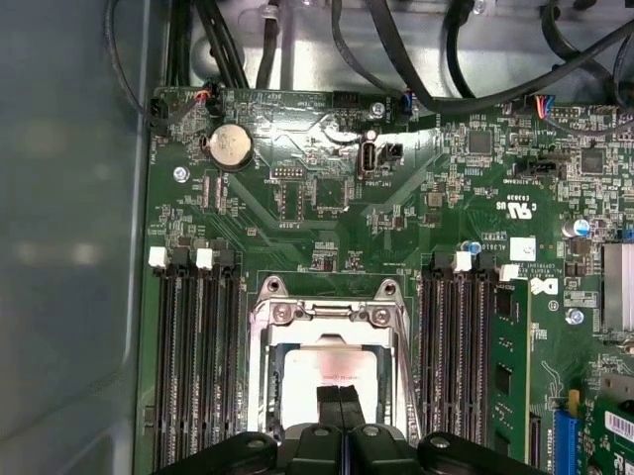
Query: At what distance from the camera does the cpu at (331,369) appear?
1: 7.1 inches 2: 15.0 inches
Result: 1
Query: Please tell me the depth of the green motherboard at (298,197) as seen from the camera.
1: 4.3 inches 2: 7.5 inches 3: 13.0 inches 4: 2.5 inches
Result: 2
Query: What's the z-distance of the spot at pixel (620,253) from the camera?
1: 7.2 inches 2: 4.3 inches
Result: 1
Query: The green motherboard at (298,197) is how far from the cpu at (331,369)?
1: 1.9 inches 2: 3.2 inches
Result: 2
